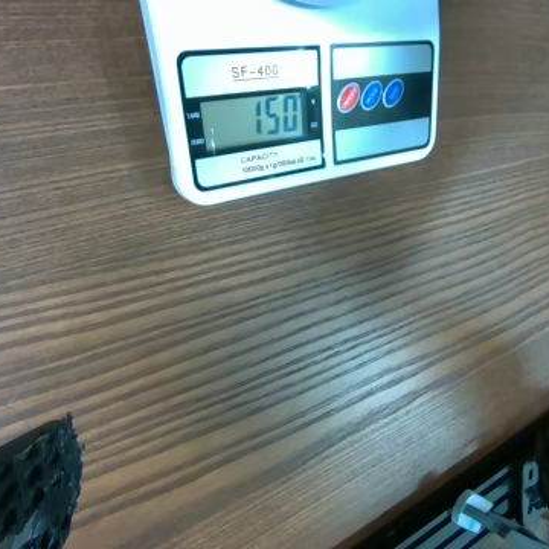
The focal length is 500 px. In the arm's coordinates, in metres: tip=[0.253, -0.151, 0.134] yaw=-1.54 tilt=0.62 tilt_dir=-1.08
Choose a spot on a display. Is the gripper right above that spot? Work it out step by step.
Display: at (247, 121)
Going straight down, the gripper lands at: (138, 295)
Error right in the picture ≈ 0.045 m
Error up in the picture ≈ 0.075 m
Picture right, in the arm's axes = (cos(yaw), sin(yaw)) = (cos(-1.54), sin(-1.54)) = (0.031, -1.000)
Picture up, in the arm's axes = (-sin(yaw), cos(yaw)) = (1.000, 0.031)
Move = error right × picture right + error up × picture up = 0.045 × (0.031, -1.000) + 0.075 × (1.000, 0.031) = (0.076, -0.043) m
New position = tip + move = (0.253, -0.151) + (0.076, -0.043) = (0.329, -0.194) m
Distance to move = √(0.076² + (-0.043)²) = 0.087 m
Lined up (within 0.02 m)? 0.087 ≥ 0.02, so no
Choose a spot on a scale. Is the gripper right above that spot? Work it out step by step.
Scale: at (298, 81)
Going straight down, the gripper lands at: (138, 295)
Error right in the picture ≈ 0.070 m
Error up in the picture ≈ 0.093 m
Picture right, in the arm's axes = (cos(yaw), sin(yaw)) = (cos(-1.54), sin(-1.54)) = (0.031, -1.000)
Picture up, in the arm's axes = (-sin(yaw), cos(yaw)) = (1.000, 0.031)
Move = error right × picture right + error up × picture up = 0.070 × (0.031, -1.000) + 0.093 × (1.000, 0.031) = (0.095, -0.067) m
New position = tip + move = (0.253, -0.151) + (0.095, -0.067) = (0.348, -0.218) m
Distance to move = √(0.095² + (-0.067)²) = 0.116 m
Lined up (within 0.02 m)? 0.116 ≥ 0.02, so no
